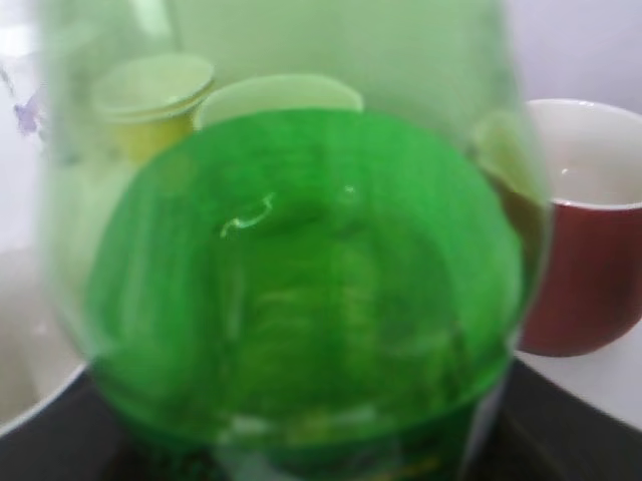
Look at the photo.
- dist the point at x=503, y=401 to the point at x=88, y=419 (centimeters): 6
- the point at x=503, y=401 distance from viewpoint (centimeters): 7
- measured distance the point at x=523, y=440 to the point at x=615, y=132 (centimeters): 21
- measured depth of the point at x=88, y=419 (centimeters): 7
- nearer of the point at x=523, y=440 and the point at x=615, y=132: point at x=523, y=440
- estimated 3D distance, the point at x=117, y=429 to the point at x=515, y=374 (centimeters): 6
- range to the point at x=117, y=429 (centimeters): 7
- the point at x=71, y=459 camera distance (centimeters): 6
